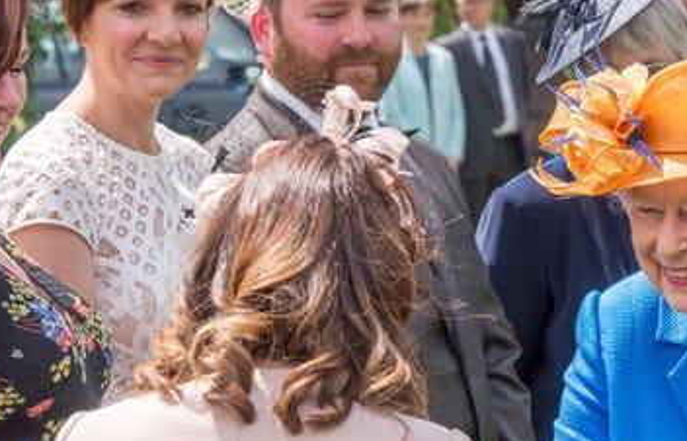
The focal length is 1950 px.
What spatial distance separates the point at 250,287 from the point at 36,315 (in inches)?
29.2

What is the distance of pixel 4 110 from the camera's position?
10.2 ft

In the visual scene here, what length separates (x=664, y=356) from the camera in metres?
3.19

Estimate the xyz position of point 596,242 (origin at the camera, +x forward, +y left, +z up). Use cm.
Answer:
(429, -56, -5)

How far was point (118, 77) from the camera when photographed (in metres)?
3.91

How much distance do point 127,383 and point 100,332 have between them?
43cm

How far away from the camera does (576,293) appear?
428 centimetres

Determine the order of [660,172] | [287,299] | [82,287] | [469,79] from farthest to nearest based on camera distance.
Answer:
[469,79]
[82,287]
[660,172]
[287,299]

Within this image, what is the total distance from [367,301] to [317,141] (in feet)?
0.81

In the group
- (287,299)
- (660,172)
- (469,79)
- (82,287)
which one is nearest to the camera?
(287,299)

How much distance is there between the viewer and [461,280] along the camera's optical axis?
3914 mm

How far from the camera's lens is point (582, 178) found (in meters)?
3.11

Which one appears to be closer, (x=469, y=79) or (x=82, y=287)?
(x=82, y=287)

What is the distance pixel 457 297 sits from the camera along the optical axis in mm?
3857

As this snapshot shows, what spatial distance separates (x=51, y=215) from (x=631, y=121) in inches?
44.0

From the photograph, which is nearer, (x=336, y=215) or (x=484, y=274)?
(x=336, y=215)

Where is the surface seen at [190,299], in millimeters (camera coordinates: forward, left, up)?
(2532, 198, -102)

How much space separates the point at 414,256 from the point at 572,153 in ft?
2.24

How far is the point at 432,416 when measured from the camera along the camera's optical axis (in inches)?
151

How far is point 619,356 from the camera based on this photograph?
10.5 ft

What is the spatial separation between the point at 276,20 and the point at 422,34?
381 inches

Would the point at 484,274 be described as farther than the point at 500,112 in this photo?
No

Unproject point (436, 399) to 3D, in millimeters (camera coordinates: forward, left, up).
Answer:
(3833, -183, -352)
